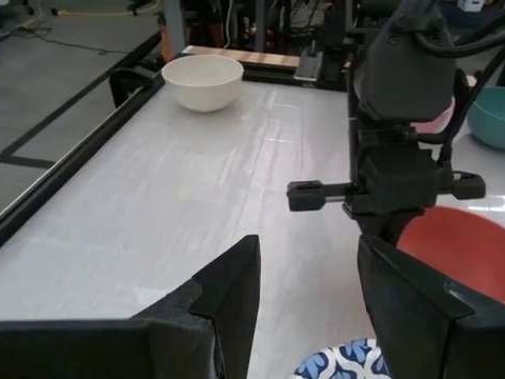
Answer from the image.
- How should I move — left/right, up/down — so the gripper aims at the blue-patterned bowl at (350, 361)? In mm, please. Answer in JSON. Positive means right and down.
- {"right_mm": 44, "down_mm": 150}
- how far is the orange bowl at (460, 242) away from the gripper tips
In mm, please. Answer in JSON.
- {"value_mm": 313}
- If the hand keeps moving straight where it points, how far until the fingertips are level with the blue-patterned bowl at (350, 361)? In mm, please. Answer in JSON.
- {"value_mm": 99}
